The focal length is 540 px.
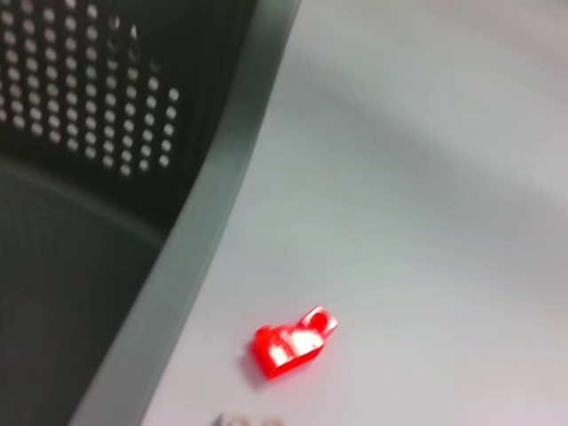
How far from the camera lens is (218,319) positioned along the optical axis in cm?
28.6

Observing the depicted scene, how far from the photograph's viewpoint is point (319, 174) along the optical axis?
37.4 cm

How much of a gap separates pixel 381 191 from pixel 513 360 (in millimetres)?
135

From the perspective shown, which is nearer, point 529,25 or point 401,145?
point 401,145

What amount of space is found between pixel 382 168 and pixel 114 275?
208mm

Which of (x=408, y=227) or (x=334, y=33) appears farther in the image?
(x=334, y=33)

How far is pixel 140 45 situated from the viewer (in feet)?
0.752

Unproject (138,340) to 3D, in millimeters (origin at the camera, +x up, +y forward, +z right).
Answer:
(-24, 104, -27)

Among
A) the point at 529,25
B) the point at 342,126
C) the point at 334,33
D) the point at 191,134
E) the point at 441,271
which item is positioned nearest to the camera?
the point at 191,134

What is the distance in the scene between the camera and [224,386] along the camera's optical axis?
26.5 cm

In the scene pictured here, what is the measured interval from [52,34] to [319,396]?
0.694ft

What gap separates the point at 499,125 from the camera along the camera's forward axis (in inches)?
18.55

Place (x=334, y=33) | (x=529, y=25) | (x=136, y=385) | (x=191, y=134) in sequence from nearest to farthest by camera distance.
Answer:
1. (x=136, y=385)
2. (x=191, y=134)
3. (x=334, y=33)
4. (x=529, y=25)

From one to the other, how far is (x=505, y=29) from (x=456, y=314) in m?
0.392

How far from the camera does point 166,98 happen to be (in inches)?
9.48

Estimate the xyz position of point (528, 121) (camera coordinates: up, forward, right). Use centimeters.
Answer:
(8.6, 48.8, 22.4)

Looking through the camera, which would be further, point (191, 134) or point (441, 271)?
point (441, 271)

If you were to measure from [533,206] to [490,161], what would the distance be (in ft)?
0.159

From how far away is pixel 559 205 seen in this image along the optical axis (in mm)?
422

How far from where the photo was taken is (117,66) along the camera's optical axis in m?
0.240

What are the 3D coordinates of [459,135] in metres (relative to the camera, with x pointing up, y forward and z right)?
(0.067, 0.446, 0.148)

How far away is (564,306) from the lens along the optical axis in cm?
35.6

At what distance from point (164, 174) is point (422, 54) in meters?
0.334
